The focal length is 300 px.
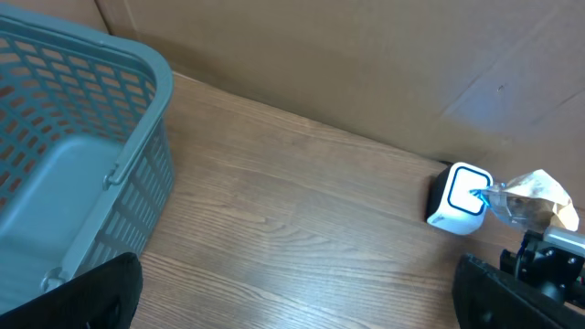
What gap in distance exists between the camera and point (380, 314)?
529 millimetres

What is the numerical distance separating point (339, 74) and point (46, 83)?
1.589ft

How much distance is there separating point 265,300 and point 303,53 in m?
0.450

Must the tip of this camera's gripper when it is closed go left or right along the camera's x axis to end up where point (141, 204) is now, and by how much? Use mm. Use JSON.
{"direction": "left", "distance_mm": 206}

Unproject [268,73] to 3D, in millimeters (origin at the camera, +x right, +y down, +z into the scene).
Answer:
(-55, -195, 629)

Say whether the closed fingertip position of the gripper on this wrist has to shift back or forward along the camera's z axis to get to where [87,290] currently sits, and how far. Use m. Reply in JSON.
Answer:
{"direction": "back", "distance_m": 0.028}

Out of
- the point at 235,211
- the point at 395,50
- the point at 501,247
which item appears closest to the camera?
the point at 395,50

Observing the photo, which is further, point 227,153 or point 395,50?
point 227,153

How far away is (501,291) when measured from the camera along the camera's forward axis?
7.2 cm

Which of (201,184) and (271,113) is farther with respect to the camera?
(271,113)

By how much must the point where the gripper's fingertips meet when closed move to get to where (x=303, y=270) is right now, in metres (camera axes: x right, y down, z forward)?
(0.019, 0.158, 0.448)

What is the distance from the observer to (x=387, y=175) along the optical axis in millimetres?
657

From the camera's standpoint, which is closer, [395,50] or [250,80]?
[395,50]

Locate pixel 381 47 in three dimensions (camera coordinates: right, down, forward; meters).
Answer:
(0.146, -0.197, 0.495)

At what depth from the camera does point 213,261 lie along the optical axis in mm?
528

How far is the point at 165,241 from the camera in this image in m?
0.530

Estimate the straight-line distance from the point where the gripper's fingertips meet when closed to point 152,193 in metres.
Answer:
0.397

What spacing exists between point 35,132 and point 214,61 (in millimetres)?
351

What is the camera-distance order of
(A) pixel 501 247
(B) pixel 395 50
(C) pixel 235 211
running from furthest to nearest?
1. (A) pixel 501 247
2. (C) pixel 235 211
3. (B) pixel 395 50

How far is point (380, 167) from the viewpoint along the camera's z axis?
0.663 metres

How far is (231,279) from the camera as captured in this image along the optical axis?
519mm

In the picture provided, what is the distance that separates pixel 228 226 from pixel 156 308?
17.6 cm

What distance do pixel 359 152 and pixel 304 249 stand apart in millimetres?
253

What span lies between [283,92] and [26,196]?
52.4cm

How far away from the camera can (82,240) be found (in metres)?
0.276

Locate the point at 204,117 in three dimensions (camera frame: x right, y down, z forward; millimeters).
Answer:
(-198, -106, 654)

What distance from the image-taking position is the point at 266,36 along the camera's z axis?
54.9cm
